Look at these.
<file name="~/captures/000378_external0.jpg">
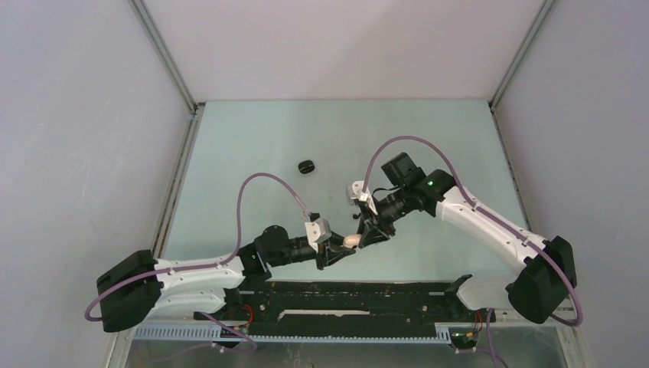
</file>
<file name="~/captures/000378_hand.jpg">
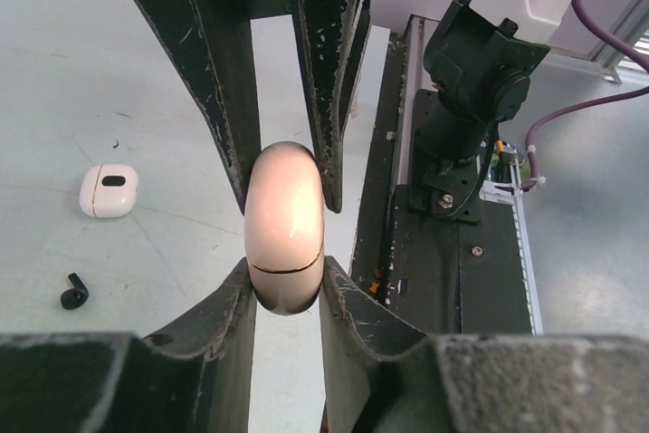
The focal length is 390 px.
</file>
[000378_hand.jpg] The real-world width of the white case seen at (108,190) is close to 5 centimeters.
